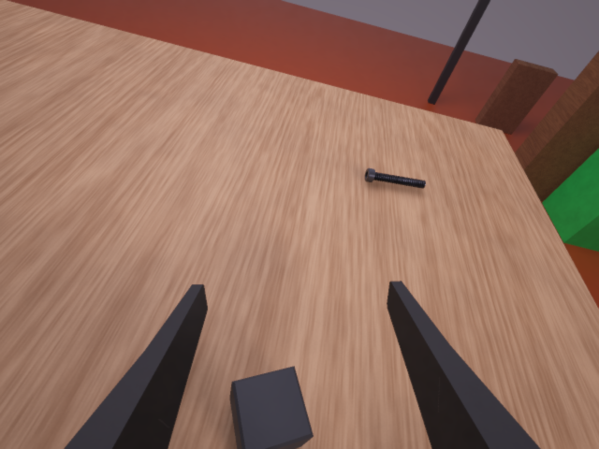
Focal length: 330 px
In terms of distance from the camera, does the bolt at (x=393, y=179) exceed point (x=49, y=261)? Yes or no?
yes
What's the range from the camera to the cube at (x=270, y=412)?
13.4cm
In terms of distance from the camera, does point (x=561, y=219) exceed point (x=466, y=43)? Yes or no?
no
